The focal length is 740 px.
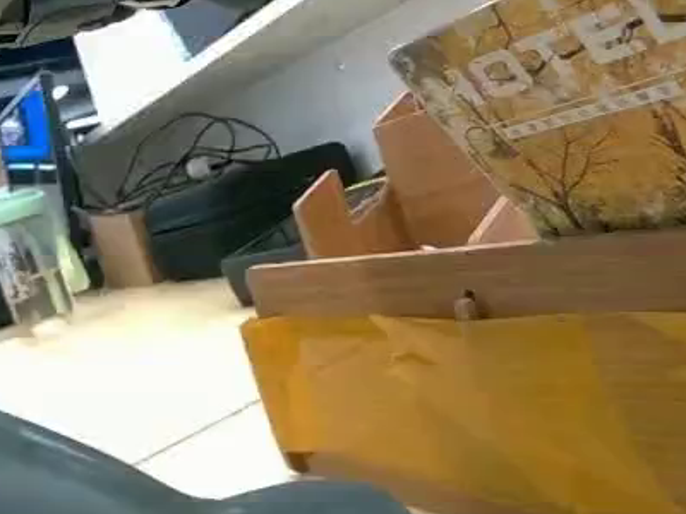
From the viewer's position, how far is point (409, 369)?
0.574 feet

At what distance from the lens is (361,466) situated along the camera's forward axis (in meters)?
0.204

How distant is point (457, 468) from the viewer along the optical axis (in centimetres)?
17.3

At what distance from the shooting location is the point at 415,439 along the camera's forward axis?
7.16 inches

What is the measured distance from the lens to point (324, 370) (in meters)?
0.202

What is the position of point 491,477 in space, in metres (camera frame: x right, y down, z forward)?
(0.033, 0.049, 0.166)

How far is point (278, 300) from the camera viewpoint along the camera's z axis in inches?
8.22

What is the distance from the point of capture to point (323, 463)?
22.0 centimetres

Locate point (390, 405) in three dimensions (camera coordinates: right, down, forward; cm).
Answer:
(1.2, 3.7, 18.6)

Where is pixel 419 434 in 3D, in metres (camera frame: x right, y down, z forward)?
(0.019, 0.043, 0.180)

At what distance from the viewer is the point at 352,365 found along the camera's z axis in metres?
0.192

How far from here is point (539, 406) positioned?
0.484ft
